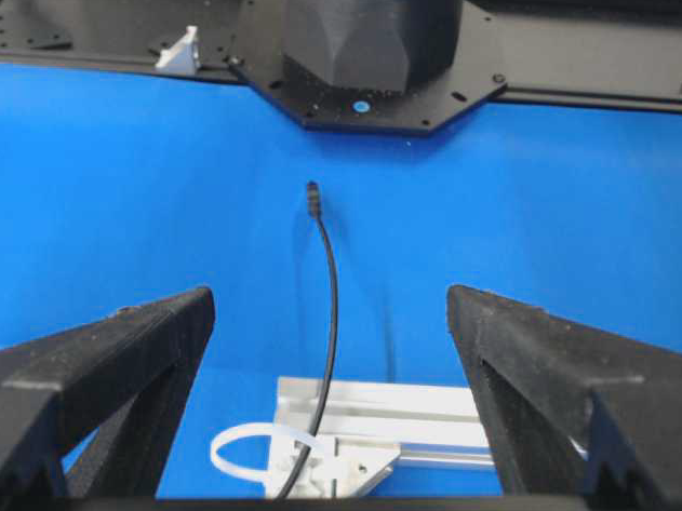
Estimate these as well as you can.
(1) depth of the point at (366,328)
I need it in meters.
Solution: The camera is 0.385 m from the point at (366,328).
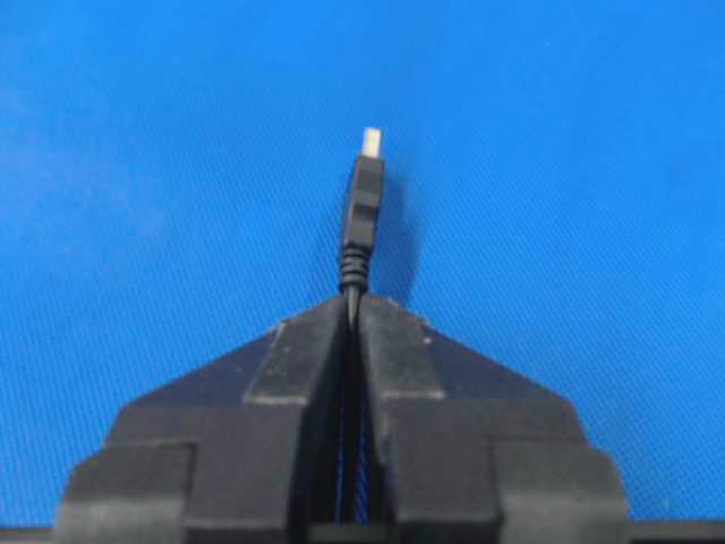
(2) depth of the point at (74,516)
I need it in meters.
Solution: The camera is 0.079 m from the point at (74,516).
